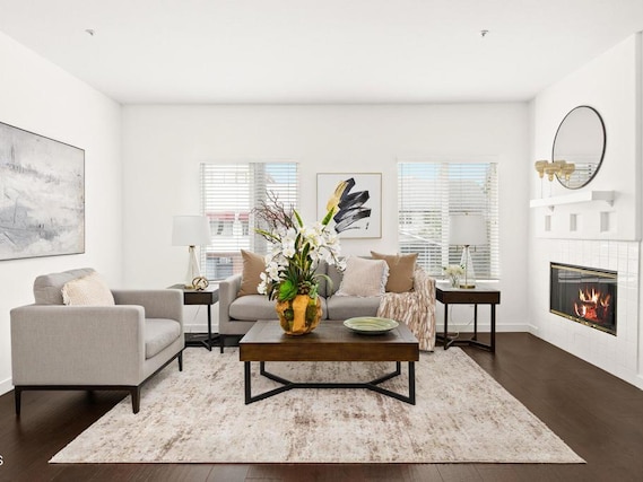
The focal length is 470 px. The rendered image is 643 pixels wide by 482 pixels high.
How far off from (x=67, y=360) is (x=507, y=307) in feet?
15.2

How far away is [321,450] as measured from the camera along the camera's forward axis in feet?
8.16

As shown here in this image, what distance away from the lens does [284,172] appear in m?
5.57

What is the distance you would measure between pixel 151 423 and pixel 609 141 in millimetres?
4122

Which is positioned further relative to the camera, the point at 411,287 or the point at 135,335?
the point at 411,287

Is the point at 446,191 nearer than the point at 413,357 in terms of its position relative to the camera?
No

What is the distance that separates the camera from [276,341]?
10.2 feet

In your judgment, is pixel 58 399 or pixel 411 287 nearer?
pixel 58 399

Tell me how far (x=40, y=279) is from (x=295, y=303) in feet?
5.81

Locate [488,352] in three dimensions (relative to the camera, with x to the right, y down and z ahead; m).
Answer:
(1.65, 1.10, 4.62)

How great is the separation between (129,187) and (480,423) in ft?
15.0

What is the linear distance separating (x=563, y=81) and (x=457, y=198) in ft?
5.28

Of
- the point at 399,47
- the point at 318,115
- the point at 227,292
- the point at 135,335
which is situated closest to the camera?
the point at 135,335

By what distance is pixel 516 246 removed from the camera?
556 cm

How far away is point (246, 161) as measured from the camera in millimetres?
5533

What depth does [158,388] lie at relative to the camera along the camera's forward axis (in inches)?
138

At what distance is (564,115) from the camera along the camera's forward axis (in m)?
4.68

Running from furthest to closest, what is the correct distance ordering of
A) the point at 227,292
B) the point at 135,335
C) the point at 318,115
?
the point at 318,115 > the point at 227,292 > the point at 135,335

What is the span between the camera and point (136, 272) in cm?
553

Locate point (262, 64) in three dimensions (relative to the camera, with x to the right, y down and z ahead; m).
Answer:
(-0.53, -1.59, 4.21)

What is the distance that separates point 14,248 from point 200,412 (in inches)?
78.1

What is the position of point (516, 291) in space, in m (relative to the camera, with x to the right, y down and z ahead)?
(2.32, 0.60, 5.56)

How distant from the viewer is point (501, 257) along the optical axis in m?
5.55
